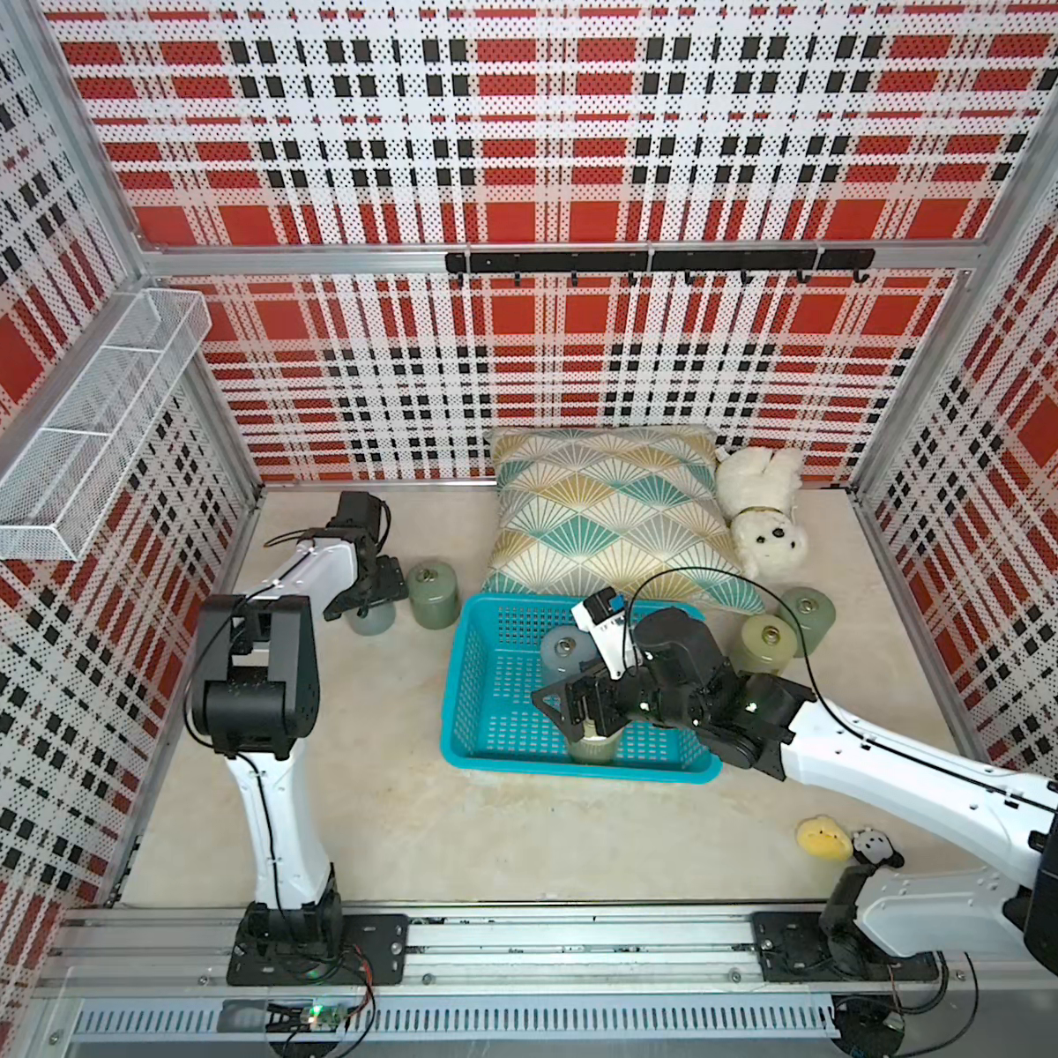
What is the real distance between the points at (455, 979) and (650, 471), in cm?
73.7
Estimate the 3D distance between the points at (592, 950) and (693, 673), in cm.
41.4
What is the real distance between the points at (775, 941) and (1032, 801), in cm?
42.3
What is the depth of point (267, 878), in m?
0.625
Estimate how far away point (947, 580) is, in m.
1.044
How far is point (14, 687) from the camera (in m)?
0.707
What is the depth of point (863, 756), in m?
0.508
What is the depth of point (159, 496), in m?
0.990
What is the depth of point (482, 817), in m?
0.856
